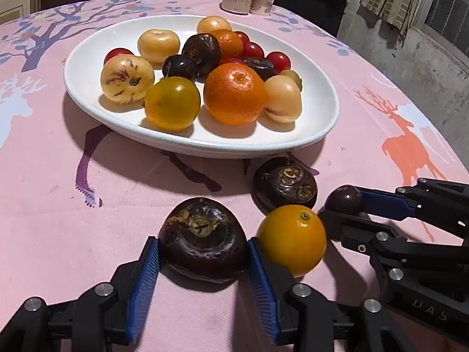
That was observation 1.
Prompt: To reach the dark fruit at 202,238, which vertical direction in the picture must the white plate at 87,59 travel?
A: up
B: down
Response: B

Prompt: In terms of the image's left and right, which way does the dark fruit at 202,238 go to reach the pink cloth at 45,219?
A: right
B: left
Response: B

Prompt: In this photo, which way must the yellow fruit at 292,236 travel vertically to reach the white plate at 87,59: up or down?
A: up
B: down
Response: A

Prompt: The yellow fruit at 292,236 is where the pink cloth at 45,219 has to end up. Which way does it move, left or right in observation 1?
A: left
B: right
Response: B

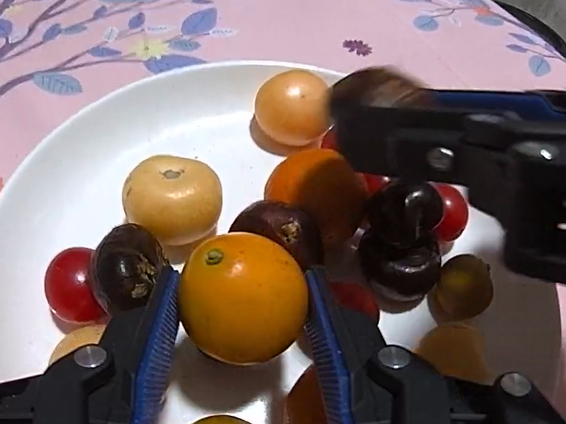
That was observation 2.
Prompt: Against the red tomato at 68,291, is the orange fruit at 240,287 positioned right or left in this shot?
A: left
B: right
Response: B

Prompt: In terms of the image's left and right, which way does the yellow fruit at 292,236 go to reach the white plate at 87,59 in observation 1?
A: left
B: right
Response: A

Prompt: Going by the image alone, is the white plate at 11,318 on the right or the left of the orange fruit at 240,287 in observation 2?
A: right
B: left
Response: B

